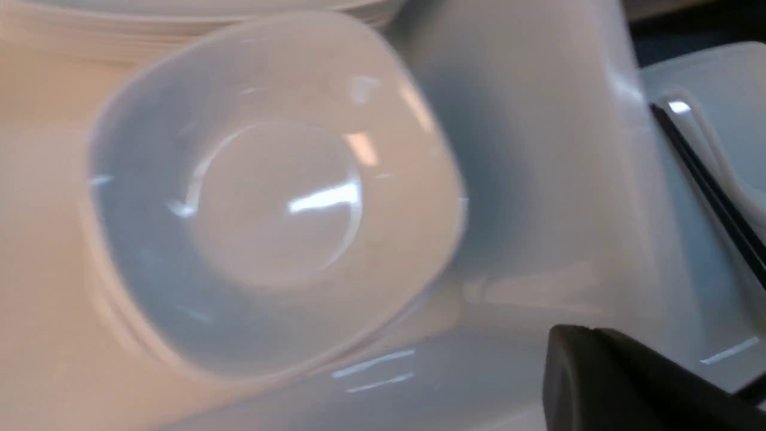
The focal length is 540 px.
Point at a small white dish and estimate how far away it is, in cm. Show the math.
Location: (275, 199)
Edges: (103, 285), (429, 113)
Apparent size = √((429 − 103)² + (285 − 113)²) = 369 px
True size ≈ 12.5 cm
Distance from the camera = focal length × true size / apparent size = 540 × 12.5 / 369 = 18.3 cm
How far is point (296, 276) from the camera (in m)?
0.192
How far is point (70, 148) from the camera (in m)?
0.291
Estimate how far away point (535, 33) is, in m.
0.254
